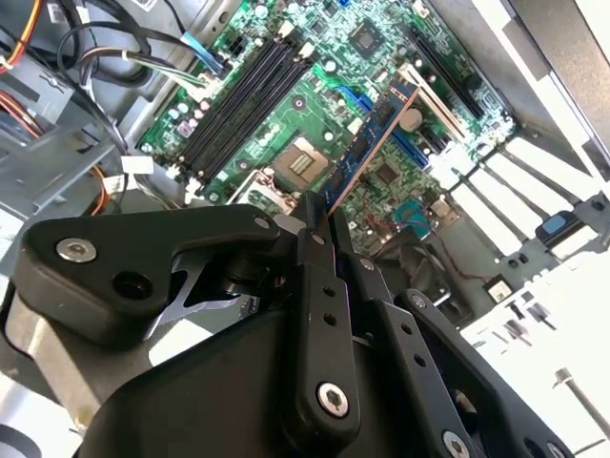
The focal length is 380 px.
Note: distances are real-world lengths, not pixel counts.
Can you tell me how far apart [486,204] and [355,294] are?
258mm

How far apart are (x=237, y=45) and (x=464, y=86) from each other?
0.620 feet

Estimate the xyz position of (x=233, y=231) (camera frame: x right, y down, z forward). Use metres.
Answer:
(-0.019, 0.001, 0.101)

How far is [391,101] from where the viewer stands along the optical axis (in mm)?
148

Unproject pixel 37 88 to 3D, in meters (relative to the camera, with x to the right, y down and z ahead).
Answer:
(-0.187, -0.098, 0.262)

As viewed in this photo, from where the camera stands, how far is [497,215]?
0.305 m

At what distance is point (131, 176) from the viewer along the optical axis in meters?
0.316

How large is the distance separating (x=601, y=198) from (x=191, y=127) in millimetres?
307

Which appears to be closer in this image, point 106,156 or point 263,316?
point 263,316

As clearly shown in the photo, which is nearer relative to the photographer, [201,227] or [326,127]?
[201,227]

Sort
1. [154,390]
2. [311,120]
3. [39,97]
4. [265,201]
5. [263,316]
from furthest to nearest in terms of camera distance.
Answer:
[265,201], [311,120], [39,97], [263,316], [154,390]

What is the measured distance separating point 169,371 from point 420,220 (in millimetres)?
333

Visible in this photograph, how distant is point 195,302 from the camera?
0.101 m

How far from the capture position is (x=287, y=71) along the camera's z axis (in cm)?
30.1

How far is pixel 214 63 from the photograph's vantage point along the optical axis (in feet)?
0.916

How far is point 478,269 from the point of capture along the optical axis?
281mm

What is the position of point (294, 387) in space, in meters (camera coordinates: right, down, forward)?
(-0.001, 0.027, 0.063)

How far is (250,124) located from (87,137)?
143mm

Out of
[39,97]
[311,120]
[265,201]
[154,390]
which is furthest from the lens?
[265,201]

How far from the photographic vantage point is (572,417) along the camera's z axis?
0.608m

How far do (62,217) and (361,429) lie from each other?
294mm

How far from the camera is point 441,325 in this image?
4.22 inches

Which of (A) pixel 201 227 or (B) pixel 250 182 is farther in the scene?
(B) pixel 250 182
